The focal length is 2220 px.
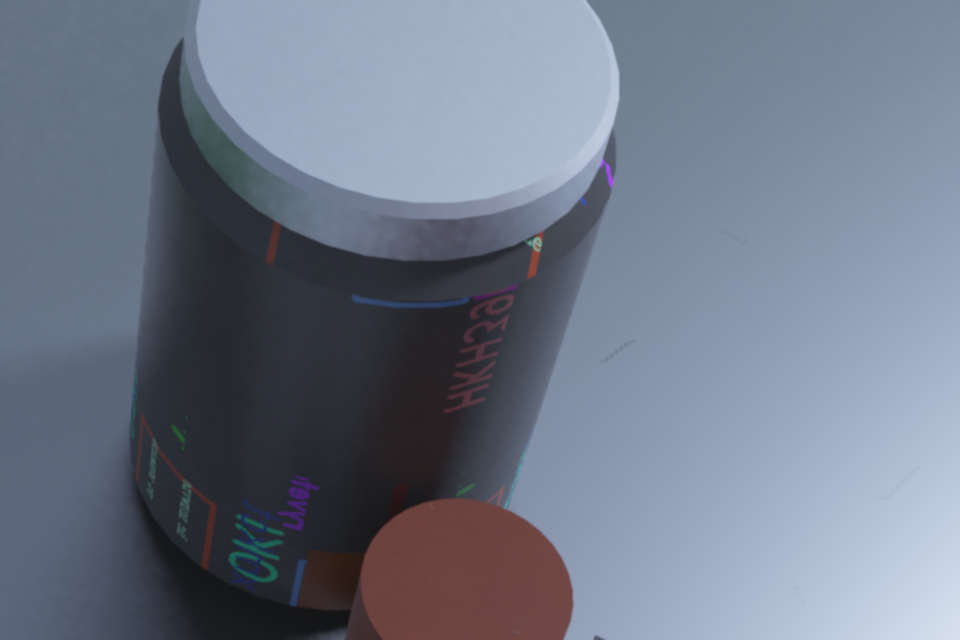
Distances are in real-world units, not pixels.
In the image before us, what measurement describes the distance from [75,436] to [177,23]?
0.14m

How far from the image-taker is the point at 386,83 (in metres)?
0.40

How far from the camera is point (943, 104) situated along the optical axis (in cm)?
61.2

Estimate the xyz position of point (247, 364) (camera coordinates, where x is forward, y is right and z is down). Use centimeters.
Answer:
(41.4, -4.3, 0.8)

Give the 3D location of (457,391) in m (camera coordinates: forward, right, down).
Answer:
(0.417, -0.004, 0.013)

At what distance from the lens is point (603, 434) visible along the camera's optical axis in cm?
52.0

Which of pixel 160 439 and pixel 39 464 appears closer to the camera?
pixel 160 439

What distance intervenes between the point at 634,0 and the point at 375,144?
9.69 inches

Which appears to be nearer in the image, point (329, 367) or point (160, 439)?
point (329, 367)

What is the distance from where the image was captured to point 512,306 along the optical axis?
40.3 centimetres

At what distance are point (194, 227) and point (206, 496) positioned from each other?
73 mm

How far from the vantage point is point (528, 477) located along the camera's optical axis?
508 millimetres

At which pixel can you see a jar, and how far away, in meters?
[358, 269], 0.389 meters

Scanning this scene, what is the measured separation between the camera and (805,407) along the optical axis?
0.54 m

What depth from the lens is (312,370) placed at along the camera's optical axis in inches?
16.05

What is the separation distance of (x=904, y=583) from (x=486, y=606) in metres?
0.12

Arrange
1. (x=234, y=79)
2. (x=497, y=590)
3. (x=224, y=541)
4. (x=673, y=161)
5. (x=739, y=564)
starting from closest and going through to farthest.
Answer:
(x=234, y=79), (x=497, y=590), (x=224, y=541), (x=739, y=564), (x=673, y=161)

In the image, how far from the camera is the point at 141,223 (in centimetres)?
53.5
